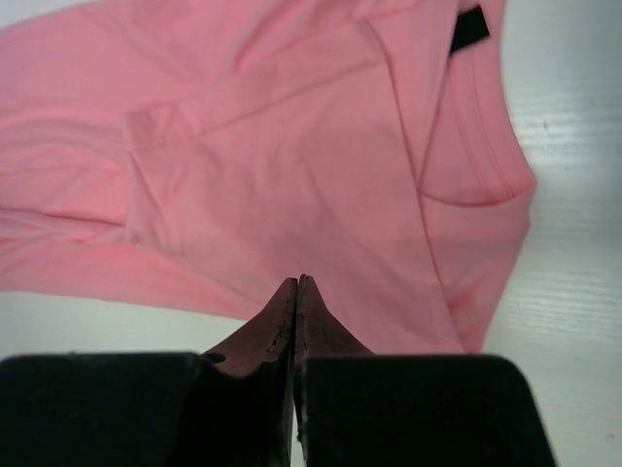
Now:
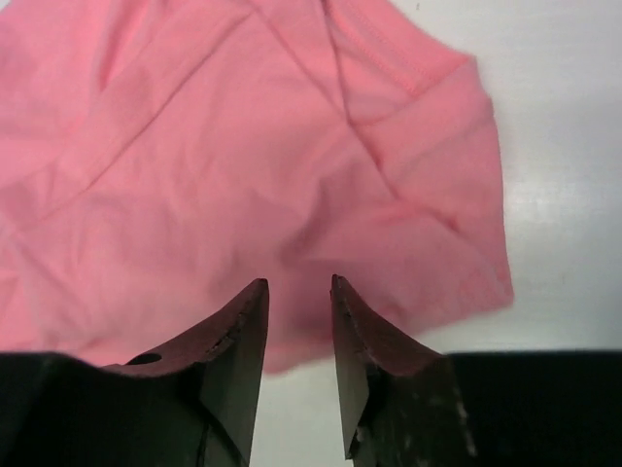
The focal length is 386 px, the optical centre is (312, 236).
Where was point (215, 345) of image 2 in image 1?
on the gripper
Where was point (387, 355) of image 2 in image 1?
on the gripper
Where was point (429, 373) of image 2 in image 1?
on the gripper
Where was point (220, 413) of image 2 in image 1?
on the gripper
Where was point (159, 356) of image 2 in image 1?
on the gripper
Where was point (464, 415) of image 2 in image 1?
on the gripper
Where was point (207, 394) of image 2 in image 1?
on the gripper
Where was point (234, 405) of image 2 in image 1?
on the gripper
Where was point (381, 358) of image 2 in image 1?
on the gripper
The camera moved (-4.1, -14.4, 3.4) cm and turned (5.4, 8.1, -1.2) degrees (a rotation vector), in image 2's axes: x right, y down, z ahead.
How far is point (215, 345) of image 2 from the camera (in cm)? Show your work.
In image 1: it moves with the camera, so can't triangulate
Estimated depth ≈ 8.3 cm
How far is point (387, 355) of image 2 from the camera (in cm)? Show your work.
In image 1: it moves with the camera, so can't triangulate
Estimated depth ≈ 7.6 cm
